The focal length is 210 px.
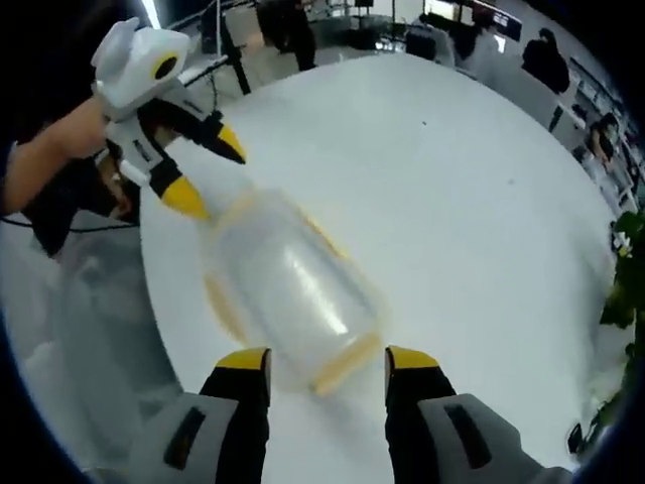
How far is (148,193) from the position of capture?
0.370 metres

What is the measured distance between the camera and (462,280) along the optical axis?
0.709 feet

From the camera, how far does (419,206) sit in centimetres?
26.6

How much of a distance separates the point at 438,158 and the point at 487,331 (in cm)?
27.7

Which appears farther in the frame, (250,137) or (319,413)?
(250,137)

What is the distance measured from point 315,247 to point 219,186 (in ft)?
0.707

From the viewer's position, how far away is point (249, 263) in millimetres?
258

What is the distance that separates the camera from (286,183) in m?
0.308

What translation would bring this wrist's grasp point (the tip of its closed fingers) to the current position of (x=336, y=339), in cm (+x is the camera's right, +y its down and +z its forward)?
(0.1, 4.1, 8.1)

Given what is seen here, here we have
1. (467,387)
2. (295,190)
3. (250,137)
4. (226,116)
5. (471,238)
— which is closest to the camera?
(467,387)

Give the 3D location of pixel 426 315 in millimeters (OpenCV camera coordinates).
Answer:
(112, 74, 207)

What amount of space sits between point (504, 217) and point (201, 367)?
480 millimetres

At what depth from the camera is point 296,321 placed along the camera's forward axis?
8.71 inches

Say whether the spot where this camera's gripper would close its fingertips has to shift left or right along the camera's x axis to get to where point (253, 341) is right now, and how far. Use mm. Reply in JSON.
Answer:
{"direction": "left", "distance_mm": 92}

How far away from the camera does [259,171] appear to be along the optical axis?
0.328 m

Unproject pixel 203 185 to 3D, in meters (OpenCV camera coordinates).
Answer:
(-0.225, -0.115, 0.338)

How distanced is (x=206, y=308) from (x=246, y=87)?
2.818 ft

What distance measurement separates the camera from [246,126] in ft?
1.343

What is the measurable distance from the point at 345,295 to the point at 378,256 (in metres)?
0.060

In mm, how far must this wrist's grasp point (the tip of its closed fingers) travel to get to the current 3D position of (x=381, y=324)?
99

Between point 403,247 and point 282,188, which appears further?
point 282,188

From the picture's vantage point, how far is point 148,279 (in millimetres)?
266

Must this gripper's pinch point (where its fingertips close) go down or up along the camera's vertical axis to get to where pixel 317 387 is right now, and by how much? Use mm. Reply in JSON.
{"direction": "down", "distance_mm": 91}

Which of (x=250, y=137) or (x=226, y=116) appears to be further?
(x=226, y=116)

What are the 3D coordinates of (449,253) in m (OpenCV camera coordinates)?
(0.156, 0.008, 0.233)

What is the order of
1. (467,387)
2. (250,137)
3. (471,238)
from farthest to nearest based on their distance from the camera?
1. (250,137)
2. (471,238)
3. (467,387)

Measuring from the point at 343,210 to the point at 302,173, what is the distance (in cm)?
9.4
